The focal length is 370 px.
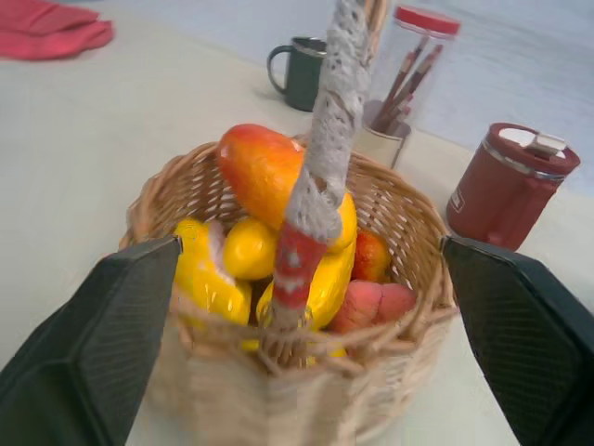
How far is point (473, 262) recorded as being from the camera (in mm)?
86

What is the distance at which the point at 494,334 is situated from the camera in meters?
0.076

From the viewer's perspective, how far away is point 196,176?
0.256m

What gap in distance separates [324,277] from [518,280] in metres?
0.150

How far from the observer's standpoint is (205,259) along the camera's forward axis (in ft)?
0.723

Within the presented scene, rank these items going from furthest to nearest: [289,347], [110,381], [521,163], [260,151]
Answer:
1. [521,163]
2. [260,151]
3. [289,347]
4. [110,381]

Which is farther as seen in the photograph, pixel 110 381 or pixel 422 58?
pixel 422 58

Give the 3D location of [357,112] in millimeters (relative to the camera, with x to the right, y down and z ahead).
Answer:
(16, -27, 91)

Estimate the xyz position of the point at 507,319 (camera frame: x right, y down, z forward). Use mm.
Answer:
(43, 20, 72)

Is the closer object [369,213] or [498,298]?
[498,298]

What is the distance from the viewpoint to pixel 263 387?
0.135 metres

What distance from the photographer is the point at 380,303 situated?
0.227 metres

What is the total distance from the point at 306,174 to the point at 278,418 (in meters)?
0.108

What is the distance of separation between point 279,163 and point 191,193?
7.5 centimetres

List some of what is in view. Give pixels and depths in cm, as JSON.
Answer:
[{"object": "reddish fruit", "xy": [376, 302], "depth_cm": 22.7}]

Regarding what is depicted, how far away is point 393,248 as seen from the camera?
0.274 metres

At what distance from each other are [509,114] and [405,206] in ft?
1.518

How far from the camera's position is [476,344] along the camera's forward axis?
0.083 meters
